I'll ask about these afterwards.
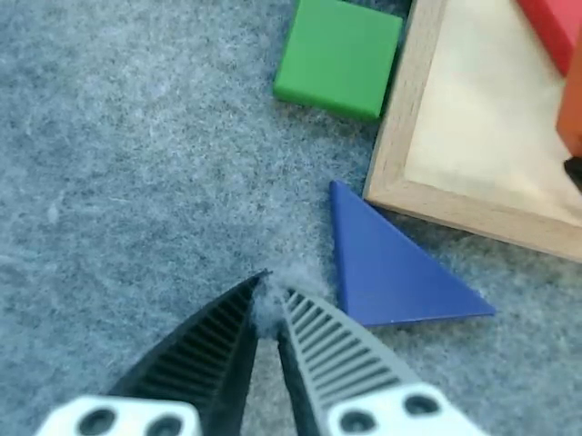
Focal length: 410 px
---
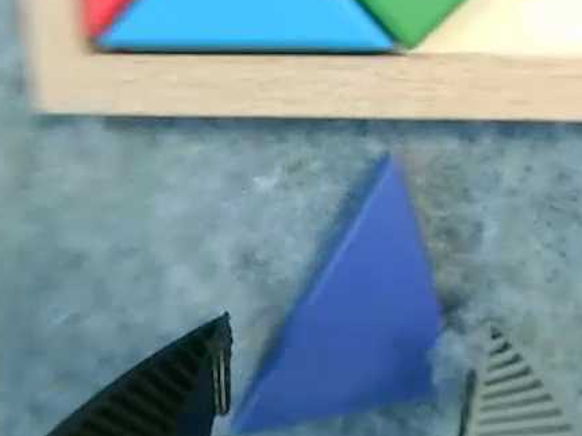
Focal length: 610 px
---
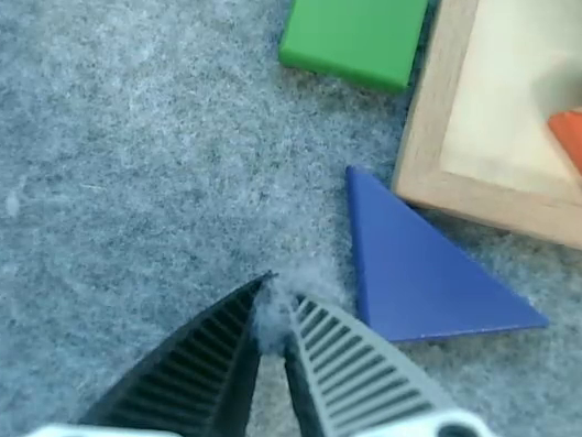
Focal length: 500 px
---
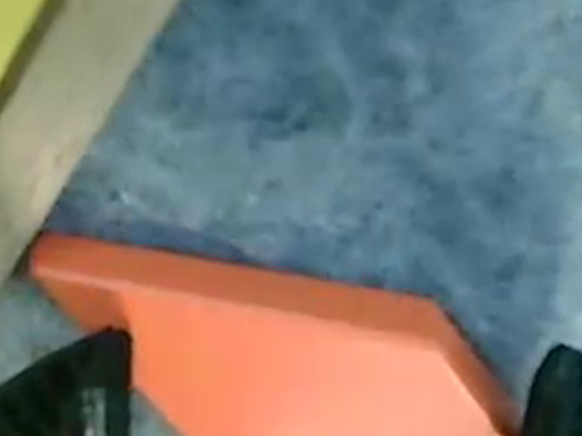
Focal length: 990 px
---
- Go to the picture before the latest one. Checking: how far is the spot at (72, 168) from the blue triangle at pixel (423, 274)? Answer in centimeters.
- Looks like 10 centimeters.
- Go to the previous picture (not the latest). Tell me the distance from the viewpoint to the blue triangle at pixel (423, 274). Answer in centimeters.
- About 12 centimeters from the camera.
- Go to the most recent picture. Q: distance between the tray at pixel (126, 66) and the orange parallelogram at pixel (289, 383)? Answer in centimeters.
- ~4 centimeters
